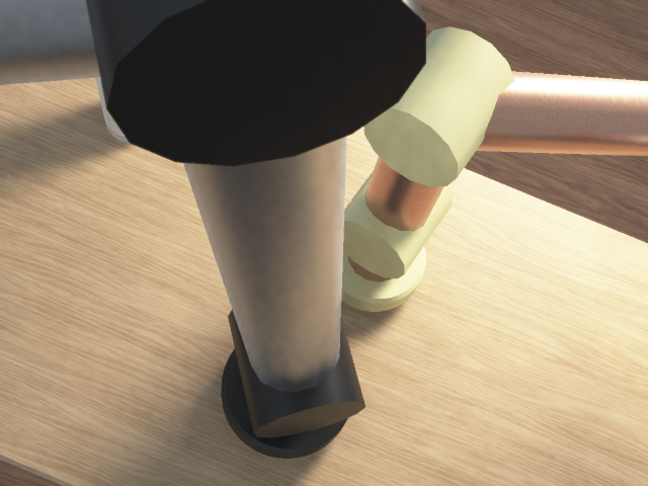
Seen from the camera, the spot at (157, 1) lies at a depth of 25.2 cm.
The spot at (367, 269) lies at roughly 92.0 cm from the camera.
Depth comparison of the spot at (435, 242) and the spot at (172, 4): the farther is the spot at (435, 242).
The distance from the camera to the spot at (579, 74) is 220.4 cm.
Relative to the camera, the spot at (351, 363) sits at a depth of 82.2 cm.
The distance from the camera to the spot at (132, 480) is 90.5 cm.
